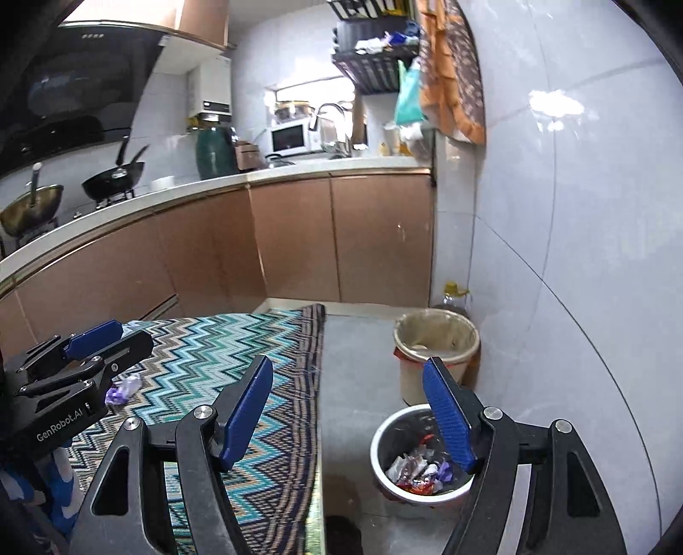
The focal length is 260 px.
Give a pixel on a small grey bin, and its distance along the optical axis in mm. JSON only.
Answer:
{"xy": [384, 444], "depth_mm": 505}

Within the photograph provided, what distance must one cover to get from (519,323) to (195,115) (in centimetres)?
195.4

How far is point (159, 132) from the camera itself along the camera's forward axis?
3.491 ft

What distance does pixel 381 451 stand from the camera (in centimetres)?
48.1

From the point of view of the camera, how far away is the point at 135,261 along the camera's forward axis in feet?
2.119

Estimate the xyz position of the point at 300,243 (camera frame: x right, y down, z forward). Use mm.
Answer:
(-238, -235, 1297)

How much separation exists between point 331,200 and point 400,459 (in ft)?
3.454

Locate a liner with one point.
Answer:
(436, 350)

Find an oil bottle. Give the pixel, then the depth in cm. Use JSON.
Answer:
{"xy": [453, 297], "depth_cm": 91.1}

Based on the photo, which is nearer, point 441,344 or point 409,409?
point 409,409

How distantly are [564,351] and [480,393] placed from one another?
455 millimetres

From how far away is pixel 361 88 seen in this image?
1.214 m

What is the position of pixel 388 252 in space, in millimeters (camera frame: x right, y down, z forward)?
(191, -177, 1206)

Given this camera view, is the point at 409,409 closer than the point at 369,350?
Yes

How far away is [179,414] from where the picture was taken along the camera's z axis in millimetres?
315

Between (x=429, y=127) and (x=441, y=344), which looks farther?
(x=441, y=344)

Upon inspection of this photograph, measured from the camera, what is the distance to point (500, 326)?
0.557 meters

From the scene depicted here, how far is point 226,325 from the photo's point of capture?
53.3 cm

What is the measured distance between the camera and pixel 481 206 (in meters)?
0.746

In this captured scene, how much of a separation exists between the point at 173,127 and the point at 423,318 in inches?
70.51

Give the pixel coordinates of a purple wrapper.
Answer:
[124,389]
